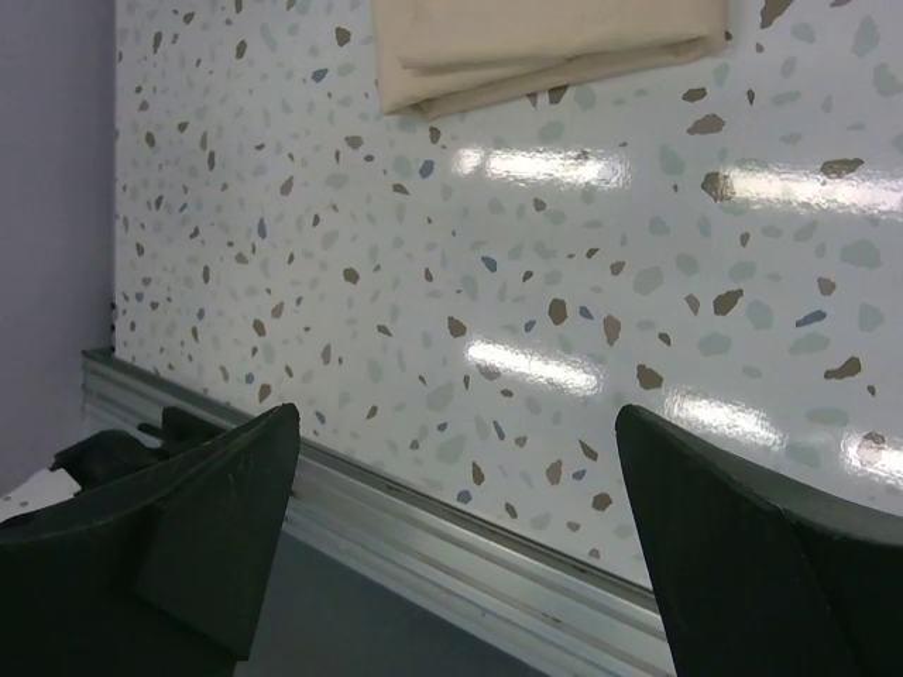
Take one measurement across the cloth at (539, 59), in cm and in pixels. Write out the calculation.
Real size: about 21.7 cm
Opposite edges: (378, 59), (693, 59)
Size in pixels = 693 - 378 = 315 px
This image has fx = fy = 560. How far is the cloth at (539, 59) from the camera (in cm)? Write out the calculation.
Depth = focal length * real size / size in pixels = 560 * 21.7 / 315 = 38.6 cm
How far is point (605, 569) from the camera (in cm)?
40.1
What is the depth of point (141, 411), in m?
0.69
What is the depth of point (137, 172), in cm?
64.1
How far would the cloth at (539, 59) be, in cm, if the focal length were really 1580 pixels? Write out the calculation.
Depth = focal length * real size / size in pixels = 1580 * 21.7 / 315 = 108.8 cm
